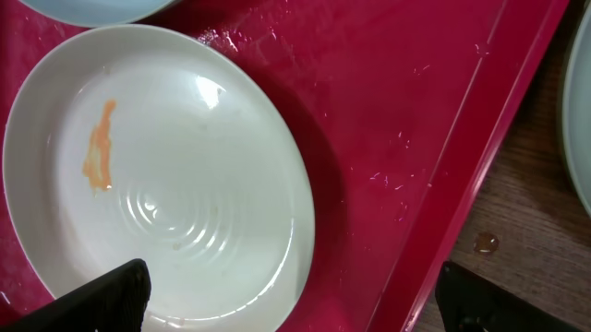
(1) From the camera's view, is the tray at <392, 78> positioned to the right of the gripper?
Options: Yes | No
Solution: Yes
(2) So in this shot, is the white plate at <204, 210> right or left of the tray at <392, 78>?
Options: left | right
Solution: left
(3) Does pushing the gripper 10 centimeters ahead make its fingertips overshoot the white plate at <204, 210>?
Options: Yes | No
Solution: Yes
(4) The white plate at <204, 210> stays where it is. Does the tray at <392, 78> need to move up or down in the image to get there?
Options: up | down
Solution: down
